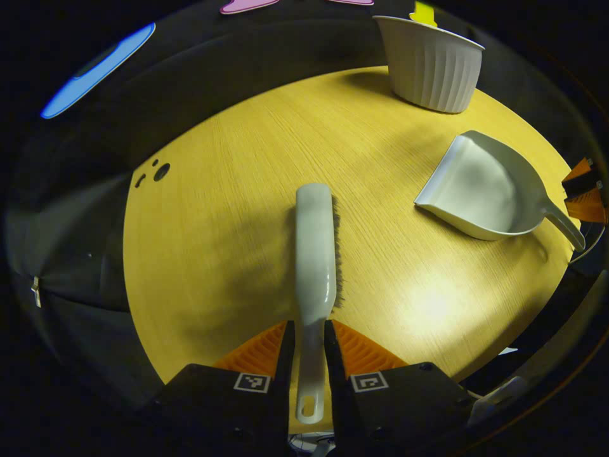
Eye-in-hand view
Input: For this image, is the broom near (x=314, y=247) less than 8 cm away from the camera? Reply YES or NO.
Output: NO
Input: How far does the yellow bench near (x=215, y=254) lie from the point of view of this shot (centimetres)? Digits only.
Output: 26.0
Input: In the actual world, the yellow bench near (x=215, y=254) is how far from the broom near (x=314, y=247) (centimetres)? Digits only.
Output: 15.6
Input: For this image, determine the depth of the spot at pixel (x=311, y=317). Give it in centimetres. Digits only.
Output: 15.4
